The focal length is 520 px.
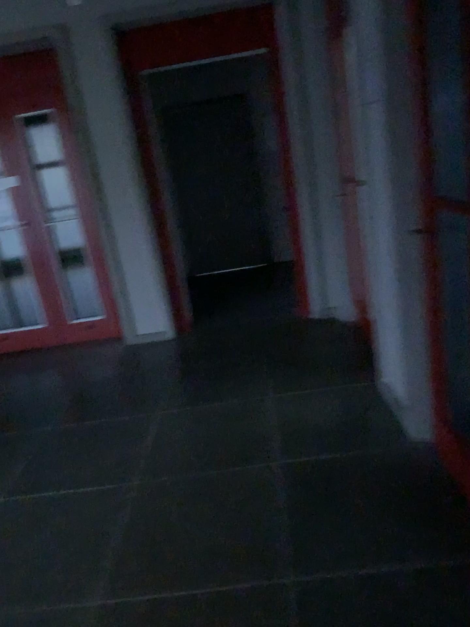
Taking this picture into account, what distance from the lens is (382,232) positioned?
2557 millimetres

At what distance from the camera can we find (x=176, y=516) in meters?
2.14

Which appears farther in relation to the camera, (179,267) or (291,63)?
(179,267)

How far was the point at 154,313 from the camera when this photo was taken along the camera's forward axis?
4359 mm

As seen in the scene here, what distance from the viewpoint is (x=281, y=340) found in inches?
154

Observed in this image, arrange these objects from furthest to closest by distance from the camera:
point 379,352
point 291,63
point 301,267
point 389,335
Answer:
point 301,267
point 291,63
point 379,352
point 389,335

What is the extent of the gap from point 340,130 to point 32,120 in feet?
8.06

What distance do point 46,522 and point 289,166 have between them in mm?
2988

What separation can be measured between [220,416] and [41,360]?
83.3 inches

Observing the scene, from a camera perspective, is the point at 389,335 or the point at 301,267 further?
the point at 301,267

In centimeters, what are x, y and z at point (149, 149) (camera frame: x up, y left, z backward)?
(123, 66, -409)

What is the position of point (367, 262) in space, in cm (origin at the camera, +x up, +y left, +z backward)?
(25, -76, -298)

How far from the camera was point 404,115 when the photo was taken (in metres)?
1.97

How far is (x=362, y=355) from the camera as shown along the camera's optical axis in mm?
3424

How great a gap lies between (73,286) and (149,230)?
951 millimetres

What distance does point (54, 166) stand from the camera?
4.32 m

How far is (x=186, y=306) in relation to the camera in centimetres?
456

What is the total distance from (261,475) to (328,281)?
2.18 metres

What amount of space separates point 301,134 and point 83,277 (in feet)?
7.21

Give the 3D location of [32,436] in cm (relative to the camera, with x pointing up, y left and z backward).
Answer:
(-76, 119, -307)

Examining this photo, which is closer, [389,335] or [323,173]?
[389,335]

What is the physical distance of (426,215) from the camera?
1.98 meters

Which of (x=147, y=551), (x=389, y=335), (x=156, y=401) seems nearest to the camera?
(x=147, y=551)
